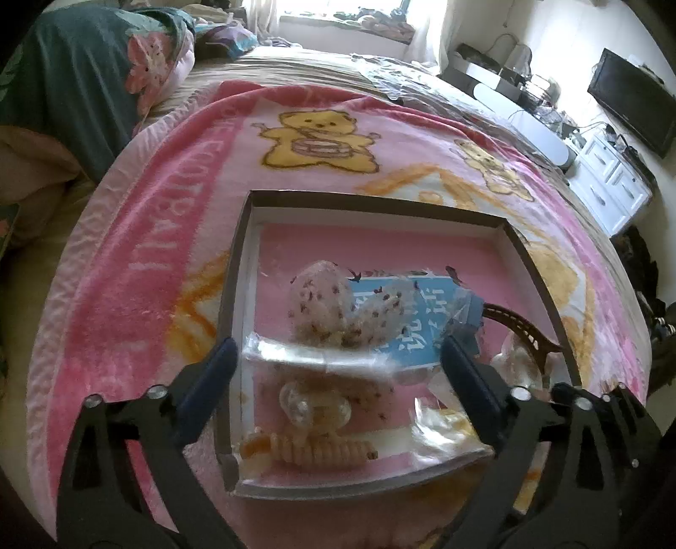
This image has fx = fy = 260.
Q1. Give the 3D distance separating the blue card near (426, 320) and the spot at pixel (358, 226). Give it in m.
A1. 0.112 m.

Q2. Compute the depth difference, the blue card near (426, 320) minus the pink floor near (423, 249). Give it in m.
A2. -0.052 m.

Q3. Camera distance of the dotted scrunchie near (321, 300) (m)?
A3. 0.157 m.

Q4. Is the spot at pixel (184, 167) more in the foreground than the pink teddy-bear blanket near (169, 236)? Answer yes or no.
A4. No.

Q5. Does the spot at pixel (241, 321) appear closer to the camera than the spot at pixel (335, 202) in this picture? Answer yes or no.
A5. Yes.

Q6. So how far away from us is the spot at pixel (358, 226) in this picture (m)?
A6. 0.255 m.

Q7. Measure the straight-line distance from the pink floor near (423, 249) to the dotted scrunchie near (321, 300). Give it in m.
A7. 0.146 m.

